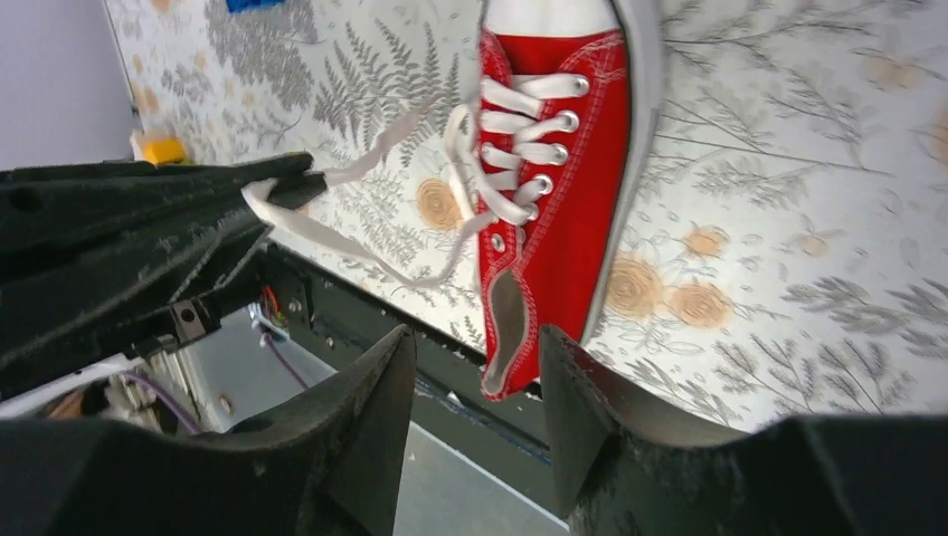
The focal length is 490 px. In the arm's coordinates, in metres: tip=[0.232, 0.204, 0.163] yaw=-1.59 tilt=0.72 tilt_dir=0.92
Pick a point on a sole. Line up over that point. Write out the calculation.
Sole: pixel (646, 105)
Where the gripper would land: (645, 197)
Gap right in the picture ~ 0.001 m
Gap up in the picture ~ 0.051 m
Picture right, in the arm's axes = (cos(yaw), sin(yaw)) = (cos(-1.59), sin(-1.59)) = (-0.019, -1.000)
Picture up, in the arm's axes = (-sin(yaw), cos(yaw)) = (1.000, -0.019)
Move = gap right * picture right + gap up * picture up = 0.001 * (-0.019, -1.000) + 0.051 * (1.000, -0.019) = (0.051, -0.002) m
New position = tip + move = (0.232, 0.204) + (0.051, -0.002) = (0.283, 0.202) m
Length of the move = sqrt(0.051**2 + (-0.002)**2) = 0.051 m
Lined up already (within 0.02 m)? 0.051 >= 0.02, so no
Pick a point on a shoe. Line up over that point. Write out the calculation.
Shoe: pixel (555, 153)
Where the gripper would land: (645, 197)
Gap right in the picture ~ -0.031 m
Gap up in the picture ~ 0.029 m
Picture right, in the arm's axes = (cos(yaw), sin(yaw)) = (cos(-1.59), sin(-1.59)) = (-0.019, -1.000)
Picture up, in the arm's axes = (-sin(yaw), cos(yaw)) = (1.000, -0.019)
Move = gap right * picture right + gap up * picture up = -0.031 * (-0.019, -1.000) + 0.029 * (1.000, -0.019) = (0.030, 0.030) m
New position = tip + move = (0.232, 0.204) + (0.030, 0.030) = (0.262, 0.234) m
Length of the move = sqrt(0.030**2 + 0.030**2) = 0.042 m
Lined up already (within 0.02 m)? 0.042 >= 0.02, so no
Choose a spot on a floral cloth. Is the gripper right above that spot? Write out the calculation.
Floral cloth: pixel (775, 313)
Where the gripper would land: (645, 197)
Gap right in the picture ~ 0.075 m
Gap up in the picture ~ -0.050 m
Picture right, in the arm's axes = (cos(yaw), sin(yaw)) = (cos(-1.59), sin(-1.59)) = (-0.019, -1.000)
Picture up, in the arm's axes = (-sin(yaw), cos(yaw)) = (1.000, -0.019)
Move = gap right * picture right + gap up * picture up = 0.075 * (-0.019, -1.000) + (-0.050) * (1.000, -0.019) = (-0.051, -0.074) m
New position = tip + move = (0.232, 0.204) + (-0.051, -0.074) = (0.181, 0.130) m
Length of the move = sqrt((-0.051)**2 + (-0.074)**2) = 0.090 m
Lined up (within 0.02 m)? 0.090 >= 0.02, so no
